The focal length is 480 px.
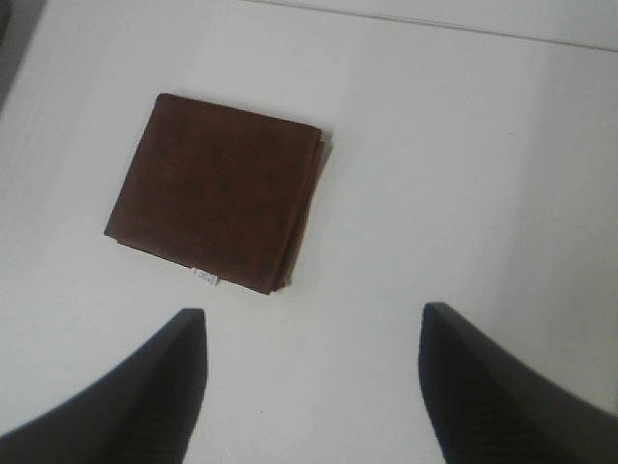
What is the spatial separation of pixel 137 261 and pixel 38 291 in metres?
0.10

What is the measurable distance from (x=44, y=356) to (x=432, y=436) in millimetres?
345

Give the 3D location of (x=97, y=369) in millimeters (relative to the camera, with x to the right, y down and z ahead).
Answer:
(-188, 137, 432)

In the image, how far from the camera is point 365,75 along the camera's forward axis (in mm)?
436

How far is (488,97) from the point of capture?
40.9cm

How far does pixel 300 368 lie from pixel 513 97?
284mm

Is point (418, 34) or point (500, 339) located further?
point (418, 34)

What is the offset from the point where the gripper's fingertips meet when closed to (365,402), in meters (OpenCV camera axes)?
(0.044, 0.115, 0.258)

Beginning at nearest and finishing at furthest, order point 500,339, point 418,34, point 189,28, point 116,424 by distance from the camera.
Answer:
point 116,424
point 500,339
point 418,34
point 189,28

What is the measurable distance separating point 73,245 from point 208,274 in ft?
0.47

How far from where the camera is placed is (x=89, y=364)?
1.425 feet

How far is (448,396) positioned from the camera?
10.1 centimetres

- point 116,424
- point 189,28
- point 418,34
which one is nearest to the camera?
point 116,424

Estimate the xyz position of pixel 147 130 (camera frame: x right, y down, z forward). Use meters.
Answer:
(-0.150, -0.078, 0.450)

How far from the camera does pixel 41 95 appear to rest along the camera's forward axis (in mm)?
508

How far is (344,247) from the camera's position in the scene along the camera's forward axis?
407 mm

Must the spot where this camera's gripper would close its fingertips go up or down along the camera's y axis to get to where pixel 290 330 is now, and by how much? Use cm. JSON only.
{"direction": "down", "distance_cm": 6.4}

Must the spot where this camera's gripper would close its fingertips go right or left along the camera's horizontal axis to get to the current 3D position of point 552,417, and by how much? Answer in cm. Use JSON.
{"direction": "right", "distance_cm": 3.5}

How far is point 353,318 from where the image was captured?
1.291ft

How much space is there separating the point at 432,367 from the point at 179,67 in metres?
0.44

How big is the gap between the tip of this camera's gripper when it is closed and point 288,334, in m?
0.29

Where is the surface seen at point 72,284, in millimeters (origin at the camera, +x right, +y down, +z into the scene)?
(-220, 65, 454)

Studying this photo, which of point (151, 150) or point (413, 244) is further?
point (151, 150)

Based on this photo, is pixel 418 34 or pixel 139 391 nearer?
pixel 139 391

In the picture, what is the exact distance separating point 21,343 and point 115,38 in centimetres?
31.3

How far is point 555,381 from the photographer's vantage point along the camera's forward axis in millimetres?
354

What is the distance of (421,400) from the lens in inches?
14.60
